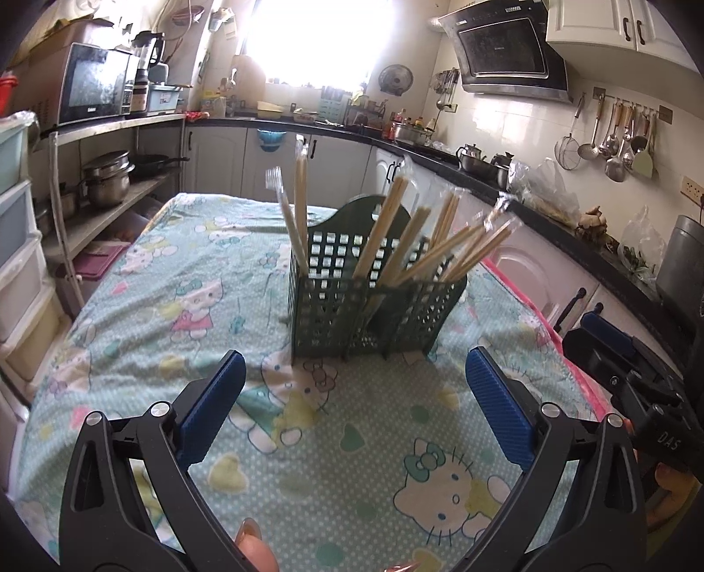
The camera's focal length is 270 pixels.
Prompt: Quick one: depth of the surface at (148,295) in inches? Answer in a sentence.
Response: It's 11.1 inches away.

Prompt: Taking the surface at (388,430) as the reference, how far behind it is the surface at (413,103) in depth in inches? Tell me briefly.
Response: Looks like 67.8 inches.

Prompt: Determine whether the surface at (440,360) is located at a distance greater than 30 inches from the camera. Return a boolean.
Response: false

Prompt: Depth estimate for the surface at (269,260), please. (in inches) Tell me briefly.
Response: Approximately 16.5 inches.

Prompt: Tell me which of the surface at (449,126) and the surface at (529,334) is more distant from the lens. Answer in a sentence.
Response: The farther one is the surface at (449,126).

Prompt: Roughly how far is the surface at (148,295) from the surface at (388,430) in the actual scene in inches? Answer in a sentence.
Response: It's about 12.9 inches.

Prompt: I want to know how far the surface at (413,103) is from the surface at (269,260). (in inches) Answer in a sentence.
Response: They're about 88.3 inches apart.

